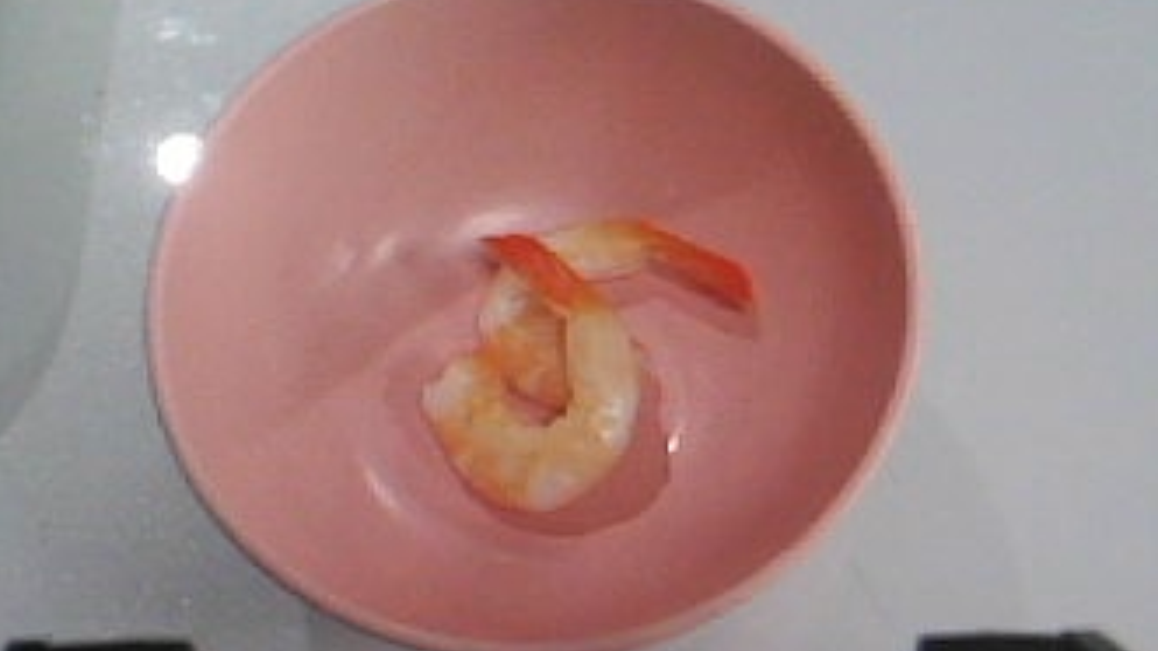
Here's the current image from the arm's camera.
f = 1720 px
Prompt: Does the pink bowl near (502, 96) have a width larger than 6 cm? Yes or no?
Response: Yes.

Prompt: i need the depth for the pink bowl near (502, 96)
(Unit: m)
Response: About 0.342 m.

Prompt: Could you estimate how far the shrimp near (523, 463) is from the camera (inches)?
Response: About 13.0 in.

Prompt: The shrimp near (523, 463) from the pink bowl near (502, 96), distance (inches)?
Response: About 2.9 in.

